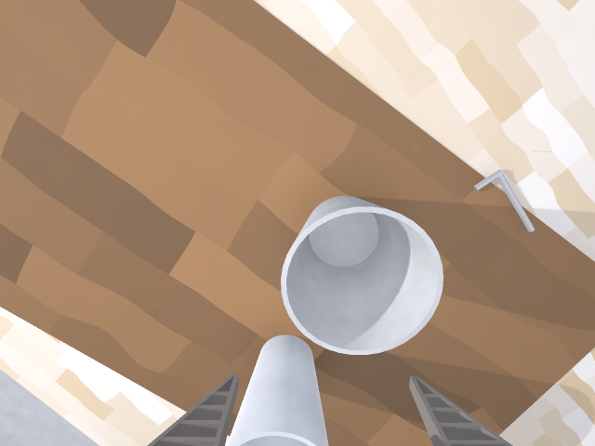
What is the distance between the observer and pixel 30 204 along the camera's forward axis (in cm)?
28.2

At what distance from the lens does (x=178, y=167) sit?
27.1 centimetres

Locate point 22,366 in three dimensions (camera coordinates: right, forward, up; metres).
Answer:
(-0.253, 0.324, -0.132)

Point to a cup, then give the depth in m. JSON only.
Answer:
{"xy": [361, 277], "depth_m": 0.266}

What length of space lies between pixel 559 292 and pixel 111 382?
40.1cm

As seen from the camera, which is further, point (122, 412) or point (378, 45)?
point (122, 412)

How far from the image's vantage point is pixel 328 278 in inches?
10.41

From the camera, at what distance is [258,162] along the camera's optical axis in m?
0.269

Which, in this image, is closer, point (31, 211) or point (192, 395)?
point (31, 211)

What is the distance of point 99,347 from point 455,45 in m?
0.378

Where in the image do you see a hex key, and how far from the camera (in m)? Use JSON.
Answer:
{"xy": [509, 194], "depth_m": 0.266}

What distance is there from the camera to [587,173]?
266mm

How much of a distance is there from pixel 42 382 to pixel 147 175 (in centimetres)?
22.9

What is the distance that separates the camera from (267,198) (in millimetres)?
276

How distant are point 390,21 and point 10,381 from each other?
5.681 ft

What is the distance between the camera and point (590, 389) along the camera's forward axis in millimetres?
316

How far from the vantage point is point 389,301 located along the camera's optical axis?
0.744 ft

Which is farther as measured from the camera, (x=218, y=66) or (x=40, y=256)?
(x=40, y=256)

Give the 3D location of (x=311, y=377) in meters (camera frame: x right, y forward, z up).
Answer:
(0.011, 0.264, -0.116)
